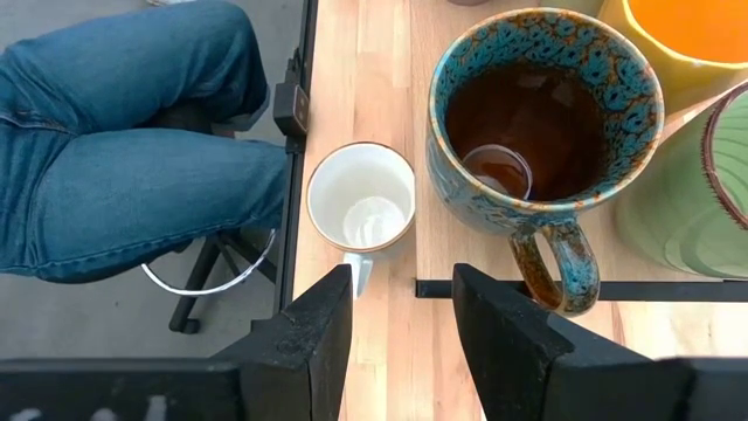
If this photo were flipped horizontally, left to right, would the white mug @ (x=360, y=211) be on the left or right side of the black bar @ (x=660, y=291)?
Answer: right
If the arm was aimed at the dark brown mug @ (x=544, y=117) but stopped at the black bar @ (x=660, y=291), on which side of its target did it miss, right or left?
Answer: right
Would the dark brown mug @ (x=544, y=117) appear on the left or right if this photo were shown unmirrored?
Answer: right
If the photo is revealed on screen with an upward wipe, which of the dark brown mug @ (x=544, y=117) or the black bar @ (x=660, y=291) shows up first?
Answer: the black bar
